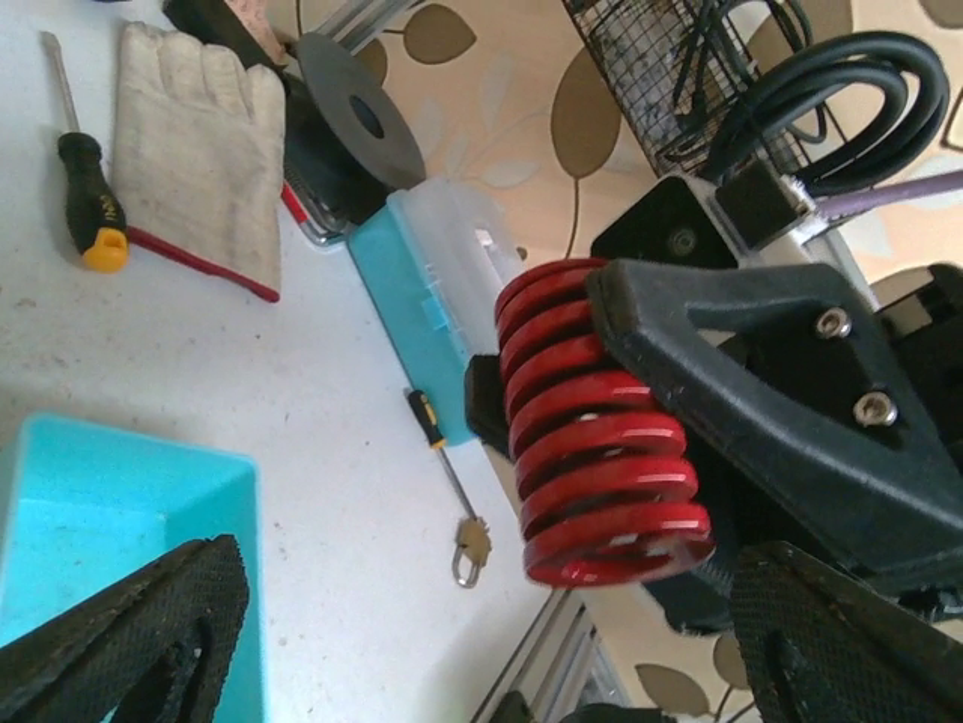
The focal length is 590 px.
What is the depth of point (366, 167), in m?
0.593
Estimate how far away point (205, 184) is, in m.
0.459
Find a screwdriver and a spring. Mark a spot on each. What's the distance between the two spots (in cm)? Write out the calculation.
Screwdriver: pixel (95, 214), depth ≈ 34.9 cm
Spring: pixel (607, 482), depth ≈ 8.7 cm
Difference across the image ≈ 27.8 cm
Depth difference = 34.9 − 8.7 = 26.2 cm
Total distance = √(difference across the image² + depth difference²) = √(27.8² + 26.2²) = 38.2 cm
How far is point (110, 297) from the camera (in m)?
0.362
